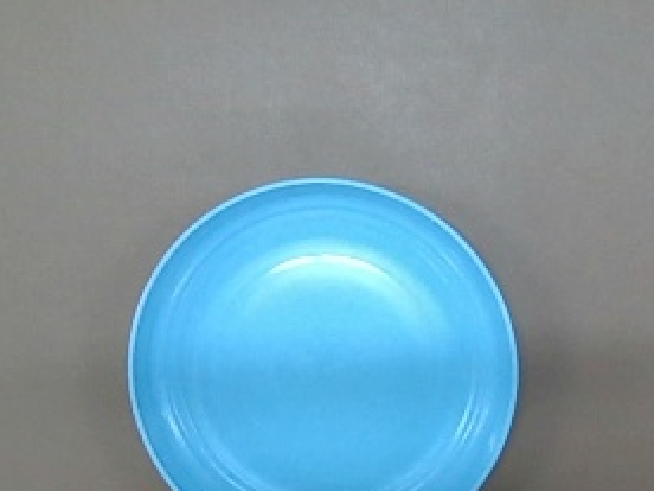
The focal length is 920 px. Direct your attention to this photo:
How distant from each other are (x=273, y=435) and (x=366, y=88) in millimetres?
185

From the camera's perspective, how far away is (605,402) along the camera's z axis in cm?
47.4

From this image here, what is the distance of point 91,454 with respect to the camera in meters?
0.498

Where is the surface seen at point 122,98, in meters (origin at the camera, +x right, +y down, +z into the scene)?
(-0.105, -0.074, 0.489)

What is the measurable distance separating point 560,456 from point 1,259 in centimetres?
31.6

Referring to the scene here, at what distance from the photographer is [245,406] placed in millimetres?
483

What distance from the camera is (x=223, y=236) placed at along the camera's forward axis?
1.553 feet

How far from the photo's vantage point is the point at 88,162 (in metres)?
0.491

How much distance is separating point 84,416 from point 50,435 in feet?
0.072

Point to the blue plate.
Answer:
(325, 373)

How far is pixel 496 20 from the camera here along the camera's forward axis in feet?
1.548

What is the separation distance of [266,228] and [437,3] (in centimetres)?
14.1

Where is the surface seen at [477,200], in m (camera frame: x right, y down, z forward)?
(0.077, -0.022, 0.476)

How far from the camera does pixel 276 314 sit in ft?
1.577

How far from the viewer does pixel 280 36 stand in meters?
0.481
